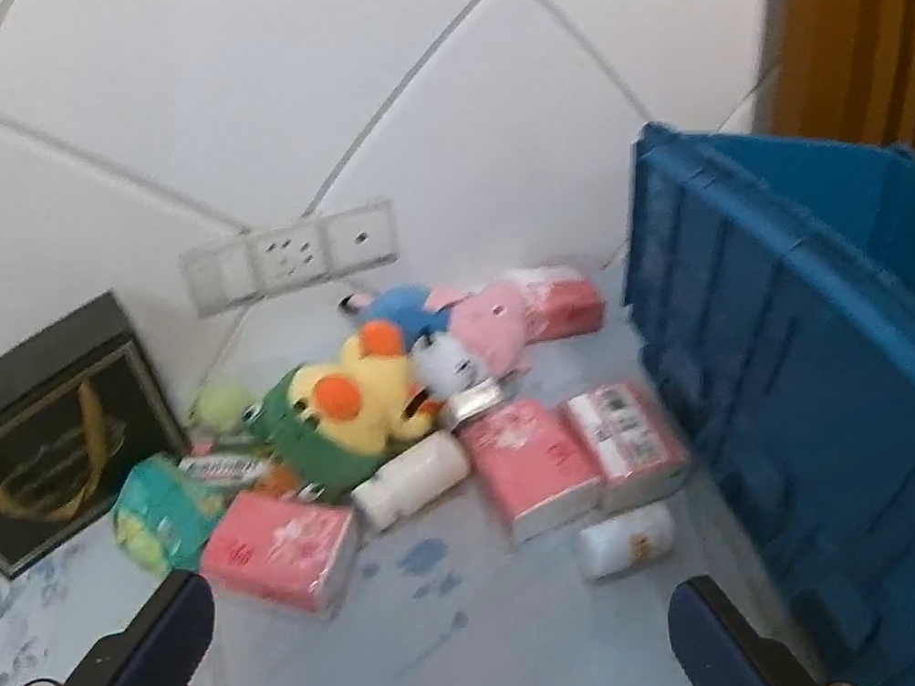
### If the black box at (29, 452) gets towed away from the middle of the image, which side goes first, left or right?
left

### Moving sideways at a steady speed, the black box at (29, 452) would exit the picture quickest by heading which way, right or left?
left

